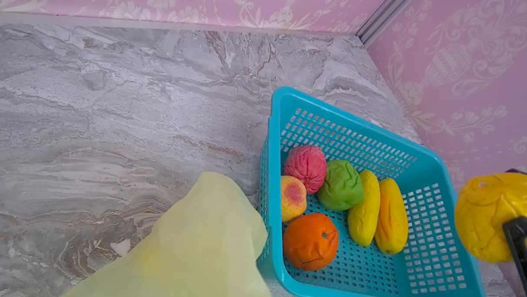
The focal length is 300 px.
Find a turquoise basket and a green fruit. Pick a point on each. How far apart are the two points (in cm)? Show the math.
Turquoise basket: at (425, 281), depth: about 48.0 cm
Green fruit: at (341, 192), depth: about 46.0 cm
Offset across the image: about 19.9 cm
Depth offset = 48.0 - 46.0 = 2.0 cm
Total distance = sqrt(offset across the image^2 + depth offset^2) = sqrt(19.9^2 + 2.0^2) = 20.0 cm
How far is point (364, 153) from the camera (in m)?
0.497
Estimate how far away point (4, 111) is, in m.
0.340
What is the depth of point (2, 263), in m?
0.286
